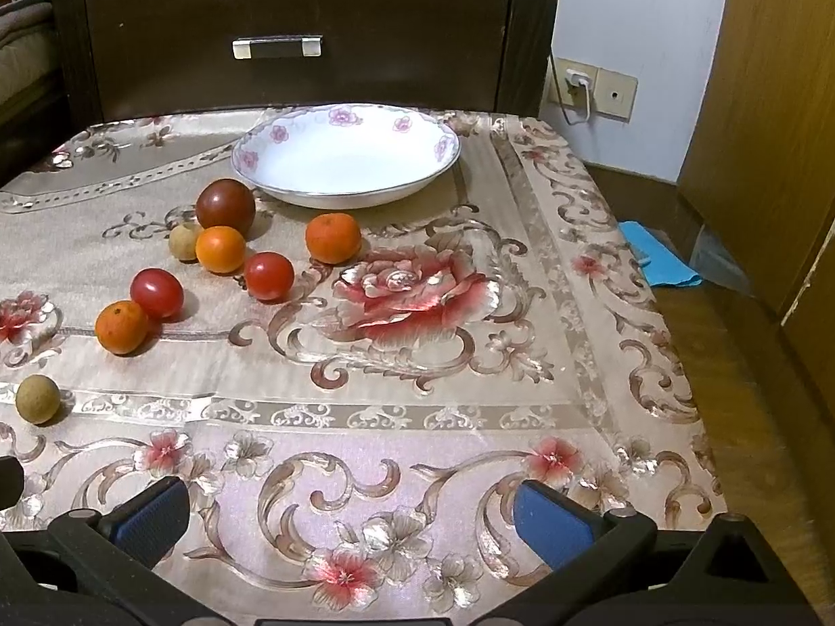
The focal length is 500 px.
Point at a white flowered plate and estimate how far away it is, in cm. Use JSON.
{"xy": [333, 157], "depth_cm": 40.2}
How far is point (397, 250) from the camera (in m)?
0.319
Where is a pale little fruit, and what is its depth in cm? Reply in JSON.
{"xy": [36, 396], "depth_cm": 21.8}
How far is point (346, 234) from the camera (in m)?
0.298
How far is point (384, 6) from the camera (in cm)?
39.1
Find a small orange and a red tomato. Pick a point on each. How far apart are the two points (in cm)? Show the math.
Small orange: at (333, 237), depth ≈ 29.6 cm
Red tomato: at (269, 273), depth ≈ 27.7 cm
Difference in the image plane ≈ 4.3 cm
Depth difference = 29.6 − 27.7 = 1.9 cm
Distance = √(difference in the image plane² + depth difference²) = √(4.3² + 1.9²) = 4.7 cm
